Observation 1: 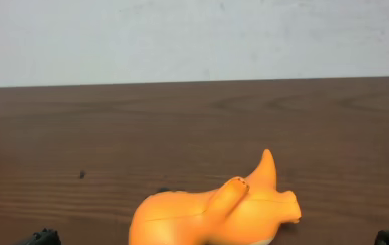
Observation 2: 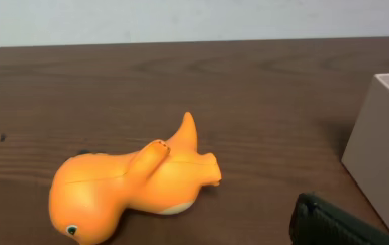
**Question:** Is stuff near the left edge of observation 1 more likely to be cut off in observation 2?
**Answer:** yes

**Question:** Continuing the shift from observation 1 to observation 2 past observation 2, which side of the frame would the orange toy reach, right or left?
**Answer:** left

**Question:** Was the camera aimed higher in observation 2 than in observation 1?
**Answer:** no

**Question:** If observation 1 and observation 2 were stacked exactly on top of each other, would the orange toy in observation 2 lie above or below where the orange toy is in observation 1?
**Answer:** above

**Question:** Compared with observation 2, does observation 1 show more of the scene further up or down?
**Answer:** up

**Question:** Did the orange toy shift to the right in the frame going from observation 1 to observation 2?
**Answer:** no

